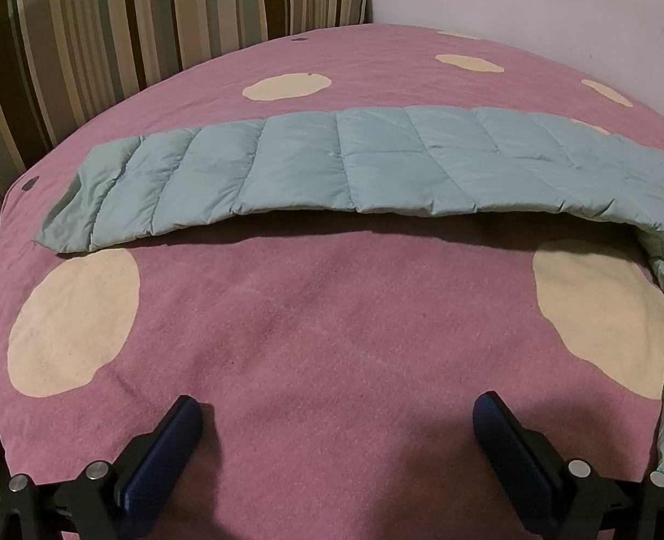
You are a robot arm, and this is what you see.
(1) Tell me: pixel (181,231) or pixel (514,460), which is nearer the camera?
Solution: Pixel (514,460).
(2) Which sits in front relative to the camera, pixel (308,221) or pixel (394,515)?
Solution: Pixel (394,515).
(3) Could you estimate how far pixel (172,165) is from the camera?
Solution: 7.6 in.
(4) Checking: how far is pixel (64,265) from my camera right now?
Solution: 6.3 in.
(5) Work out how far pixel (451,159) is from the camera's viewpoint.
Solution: 6.8 in.
